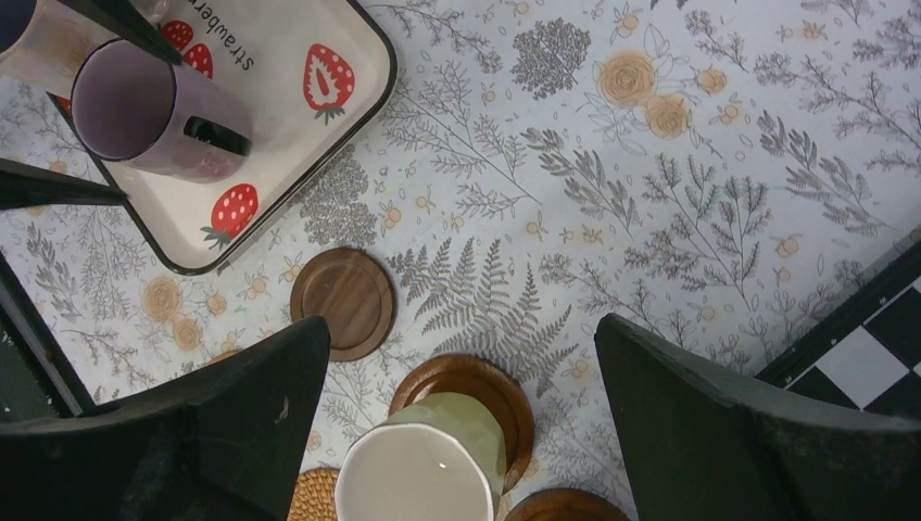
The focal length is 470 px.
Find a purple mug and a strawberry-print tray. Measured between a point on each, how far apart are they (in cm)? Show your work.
Purple mug: at (126, 97), depth ≈ 36.1 cm
Strawberry-print tray: at (299, 54), depth ≈ 39.4 cm
Difference across the image ≈ 13.2 cm
Depth difference = 39.4 - 36.1 = 3.3 cm
Total distance = √(difference across the image² + depth difference²) = √(13.2² + 3.3²) = 13.6 cm
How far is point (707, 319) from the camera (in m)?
0.322
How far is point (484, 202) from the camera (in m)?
0.359
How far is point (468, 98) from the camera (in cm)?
36.5
